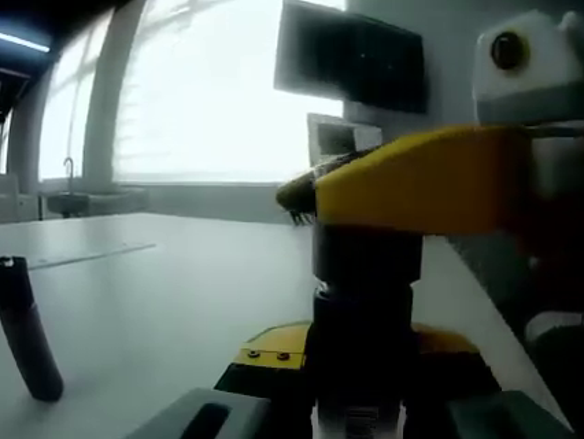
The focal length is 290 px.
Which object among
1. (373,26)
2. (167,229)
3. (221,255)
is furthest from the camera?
(373,26)

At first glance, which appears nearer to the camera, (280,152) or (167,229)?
(167,229)

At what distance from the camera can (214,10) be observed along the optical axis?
1520 mm

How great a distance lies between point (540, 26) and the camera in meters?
0.083

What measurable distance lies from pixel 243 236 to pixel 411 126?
0.863 m

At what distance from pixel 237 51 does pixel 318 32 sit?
0.754 m

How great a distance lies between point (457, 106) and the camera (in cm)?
103.5

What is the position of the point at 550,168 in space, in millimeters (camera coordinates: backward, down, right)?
(-58, -14, 74)

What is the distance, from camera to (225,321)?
25.8 centimetres

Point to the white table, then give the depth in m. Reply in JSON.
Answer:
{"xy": [159, 294], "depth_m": 0.315}

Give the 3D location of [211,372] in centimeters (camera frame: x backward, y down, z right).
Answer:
(-17.5, 10.4, -5.9)

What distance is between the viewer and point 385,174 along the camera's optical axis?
0.063 m

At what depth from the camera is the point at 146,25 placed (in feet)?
5.944

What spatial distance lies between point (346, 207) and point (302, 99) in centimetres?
137.4

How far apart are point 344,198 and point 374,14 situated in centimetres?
151.7

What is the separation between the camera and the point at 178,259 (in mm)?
475

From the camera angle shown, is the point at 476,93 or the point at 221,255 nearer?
the point at 476,93

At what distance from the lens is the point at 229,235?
75.3 centimetres

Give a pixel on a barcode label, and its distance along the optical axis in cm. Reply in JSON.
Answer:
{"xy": [361, 431], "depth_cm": 8.6}
